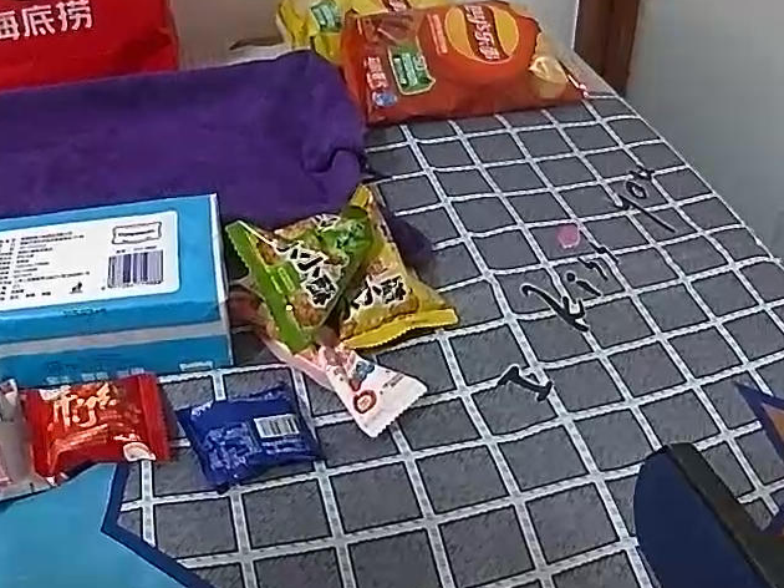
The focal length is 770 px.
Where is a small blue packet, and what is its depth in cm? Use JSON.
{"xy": [258, 432], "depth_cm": 36.7}
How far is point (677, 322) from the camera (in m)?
0.423
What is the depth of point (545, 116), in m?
0.615
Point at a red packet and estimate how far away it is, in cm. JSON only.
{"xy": [106, 421], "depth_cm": 36.3}
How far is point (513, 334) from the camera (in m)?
0.425
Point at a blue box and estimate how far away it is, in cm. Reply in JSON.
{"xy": [64, 298], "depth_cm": 38.2}
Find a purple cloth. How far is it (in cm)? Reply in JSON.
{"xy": [271, 135], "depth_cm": 58.8}
